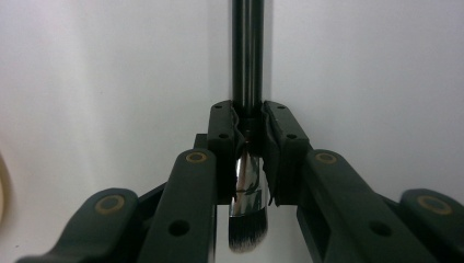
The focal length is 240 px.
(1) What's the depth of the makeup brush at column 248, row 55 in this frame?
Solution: 3.4 in
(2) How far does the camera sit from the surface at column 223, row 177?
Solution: 3.3 in
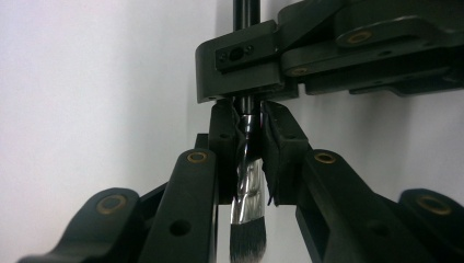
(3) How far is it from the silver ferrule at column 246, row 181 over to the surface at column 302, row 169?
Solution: 1.1 in
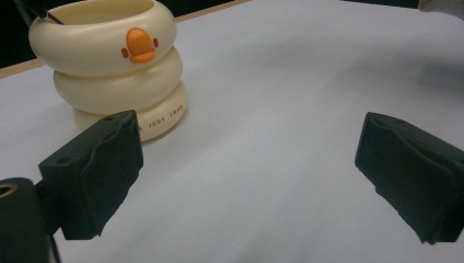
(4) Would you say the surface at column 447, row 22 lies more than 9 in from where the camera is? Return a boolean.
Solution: true
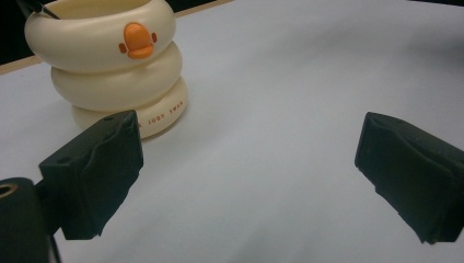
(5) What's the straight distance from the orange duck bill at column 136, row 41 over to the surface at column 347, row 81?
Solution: 9.0 in
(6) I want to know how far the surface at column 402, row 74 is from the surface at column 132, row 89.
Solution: 11.7 in
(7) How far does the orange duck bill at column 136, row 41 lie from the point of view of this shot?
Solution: 6.0 in
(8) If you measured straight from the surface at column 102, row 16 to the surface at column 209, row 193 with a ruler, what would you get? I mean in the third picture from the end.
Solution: 5.9 in
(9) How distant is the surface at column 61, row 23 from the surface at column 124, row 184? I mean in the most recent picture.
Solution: 5.0 in
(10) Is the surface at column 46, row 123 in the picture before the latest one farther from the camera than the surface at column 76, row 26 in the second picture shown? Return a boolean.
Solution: true
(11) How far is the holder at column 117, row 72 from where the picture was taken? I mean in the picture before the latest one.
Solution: 6.4 in
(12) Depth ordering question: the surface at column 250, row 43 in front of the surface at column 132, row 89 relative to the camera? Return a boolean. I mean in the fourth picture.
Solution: false
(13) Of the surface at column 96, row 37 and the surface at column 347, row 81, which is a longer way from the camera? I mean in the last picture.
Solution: the surface at column 347, row 81
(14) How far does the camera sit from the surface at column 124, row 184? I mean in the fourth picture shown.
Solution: 3.2 in
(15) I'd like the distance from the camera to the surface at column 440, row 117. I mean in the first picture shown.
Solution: 3.9 in
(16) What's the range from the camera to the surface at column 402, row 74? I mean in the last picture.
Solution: 11.1 in
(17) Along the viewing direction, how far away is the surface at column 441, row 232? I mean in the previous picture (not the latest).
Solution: 2.4 in
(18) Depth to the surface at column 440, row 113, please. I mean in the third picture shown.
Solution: 9.2 in
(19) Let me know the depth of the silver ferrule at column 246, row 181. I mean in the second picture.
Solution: 3.8 in
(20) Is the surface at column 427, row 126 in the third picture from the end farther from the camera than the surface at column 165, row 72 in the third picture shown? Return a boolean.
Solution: false
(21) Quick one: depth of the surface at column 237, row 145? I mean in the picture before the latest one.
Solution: 8.1 in
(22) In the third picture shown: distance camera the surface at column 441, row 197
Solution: 2.3 in
